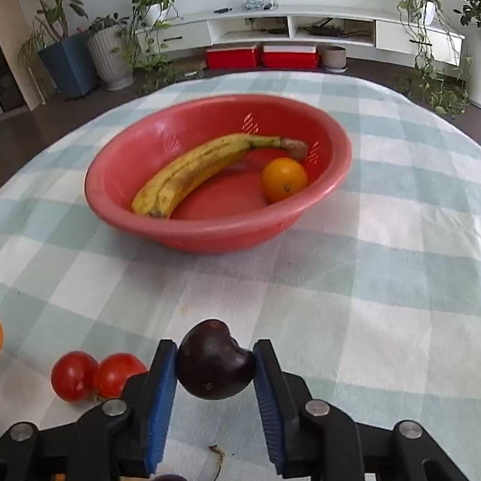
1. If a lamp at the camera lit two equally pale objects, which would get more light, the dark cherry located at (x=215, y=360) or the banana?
The dark cherry
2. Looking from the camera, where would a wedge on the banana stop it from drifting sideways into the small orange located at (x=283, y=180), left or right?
Right
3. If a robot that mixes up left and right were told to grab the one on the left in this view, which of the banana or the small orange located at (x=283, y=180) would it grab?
The small orange
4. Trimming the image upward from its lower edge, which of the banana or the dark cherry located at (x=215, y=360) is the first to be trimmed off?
The dark cherry
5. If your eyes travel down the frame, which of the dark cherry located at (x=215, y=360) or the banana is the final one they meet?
The dark cherry
